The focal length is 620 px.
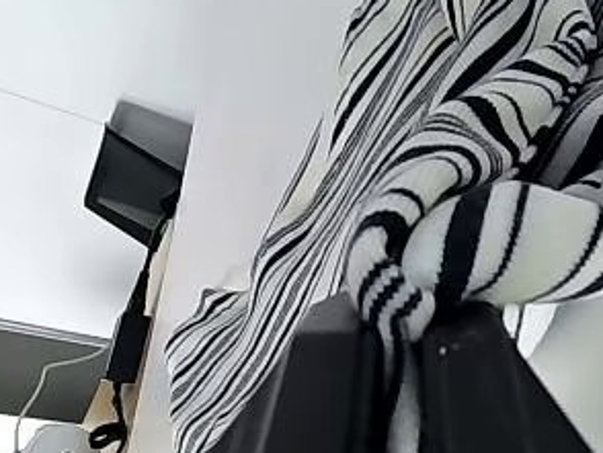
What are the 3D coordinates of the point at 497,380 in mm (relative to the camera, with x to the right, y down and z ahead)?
(21, 17, 63)

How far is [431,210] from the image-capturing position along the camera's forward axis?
0.281ft

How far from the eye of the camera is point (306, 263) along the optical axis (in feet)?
0.800

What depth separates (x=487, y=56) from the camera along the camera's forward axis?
0.164 meters

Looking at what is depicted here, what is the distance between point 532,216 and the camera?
8.3 cm

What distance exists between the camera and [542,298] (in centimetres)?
8.4

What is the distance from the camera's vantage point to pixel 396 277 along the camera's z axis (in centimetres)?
7.7

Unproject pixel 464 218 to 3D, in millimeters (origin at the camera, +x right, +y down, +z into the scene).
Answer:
(22, -1, 82)

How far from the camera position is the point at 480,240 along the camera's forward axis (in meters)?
0.080

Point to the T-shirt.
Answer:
(524,185)

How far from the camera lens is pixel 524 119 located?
12.6 centimetres
